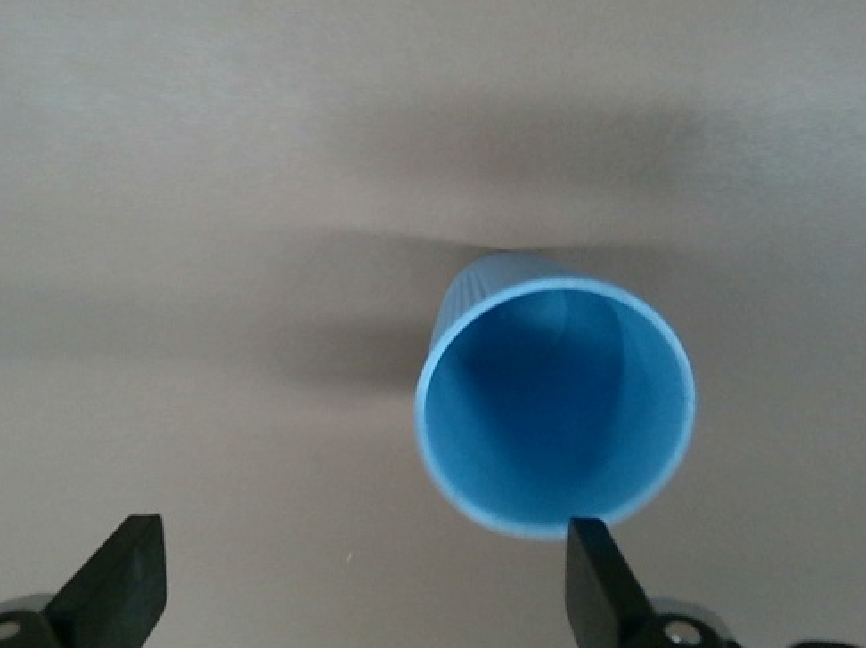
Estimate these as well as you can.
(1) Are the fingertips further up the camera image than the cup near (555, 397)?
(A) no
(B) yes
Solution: A
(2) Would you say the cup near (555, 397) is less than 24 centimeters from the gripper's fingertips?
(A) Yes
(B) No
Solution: A
